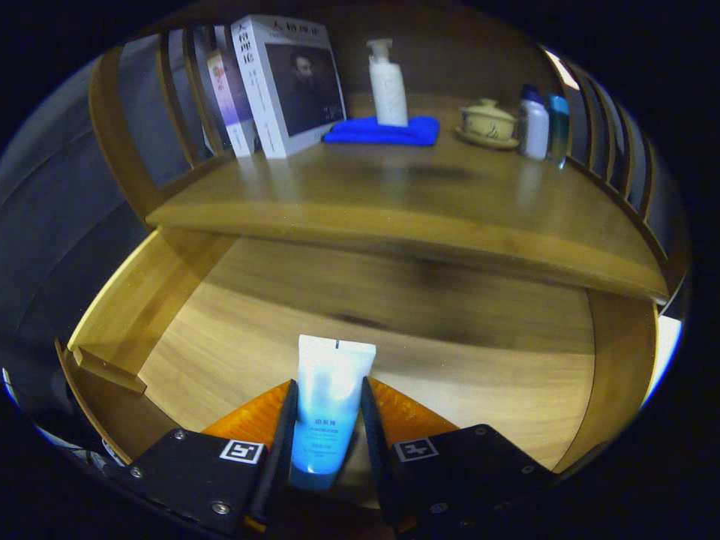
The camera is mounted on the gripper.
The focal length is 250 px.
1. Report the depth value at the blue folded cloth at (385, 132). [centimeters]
25.1cm
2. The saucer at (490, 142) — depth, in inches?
9.3in
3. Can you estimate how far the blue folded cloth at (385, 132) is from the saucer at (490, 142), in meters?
0.136m
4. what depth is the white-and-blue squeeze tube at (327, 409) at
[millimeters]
122mm
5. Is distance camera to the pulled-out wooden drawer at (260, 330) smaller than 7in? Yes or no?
no
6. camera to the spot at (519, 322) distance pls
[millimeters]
214mm
